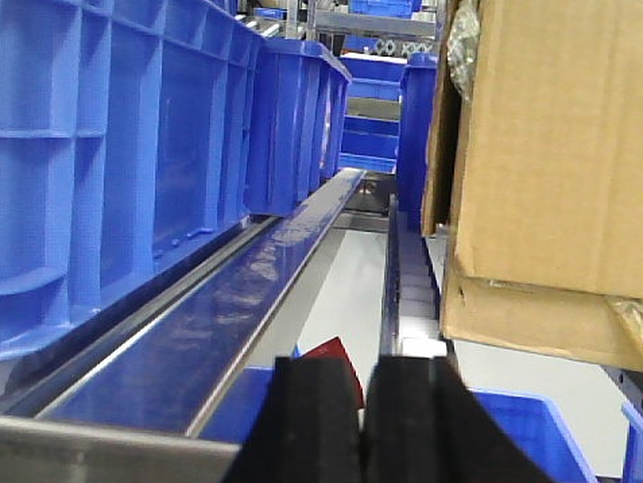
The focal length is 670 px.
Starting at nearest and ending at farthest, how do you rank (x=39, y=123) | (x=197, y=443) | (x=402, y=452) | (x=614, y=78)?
(x=402, y=452)
(x=197, y=443)
(x=39, y=123)
(x=614, y=78)

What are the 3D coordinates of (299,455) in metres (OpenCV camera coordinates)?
(-0.003, 0.027, 0.085)

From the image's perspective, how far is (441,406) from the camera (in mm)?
98

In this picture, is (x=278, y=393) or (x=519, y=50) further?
(x=519, y=50)

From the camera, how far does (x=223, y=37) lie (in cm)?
46.6

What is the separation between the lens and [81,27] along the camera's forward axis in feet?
0.87

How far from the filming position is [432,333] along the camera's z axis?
349mm

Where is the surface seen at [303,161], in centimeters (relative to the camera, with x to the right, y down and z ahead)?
(-1.9, -8.6, 70.5)

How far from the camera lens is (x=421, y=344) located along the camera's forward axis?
333 mm

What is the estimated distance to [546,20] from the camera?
0.30 m

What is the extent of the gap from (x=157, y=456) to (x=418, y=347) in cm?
16.6

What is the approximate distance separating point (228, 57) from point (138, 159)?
0.577ft

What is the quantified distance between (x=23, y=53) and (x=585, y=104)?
234mm

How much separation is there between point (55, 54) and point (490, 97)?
18.7 centimetres

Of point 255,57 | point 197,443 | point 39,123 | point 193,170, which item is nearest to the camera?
point 197,443

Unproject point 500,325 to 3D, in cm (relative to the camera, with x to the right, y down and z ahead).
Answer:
(9.0, 4.3, 32.9)

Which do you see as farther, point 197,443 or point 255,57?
point 255,57

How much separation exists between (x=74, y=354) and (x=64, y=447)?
0.10 m

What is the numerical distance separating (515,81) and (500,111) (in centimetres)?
1.5

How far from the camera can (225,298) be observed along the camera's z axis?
0.33 metres

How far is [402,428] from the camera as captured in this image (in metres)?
0.09

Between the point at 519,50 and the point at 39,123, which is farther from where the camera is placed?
the point at 519,50

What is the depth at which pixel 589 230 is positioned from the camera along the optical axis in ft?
1.01
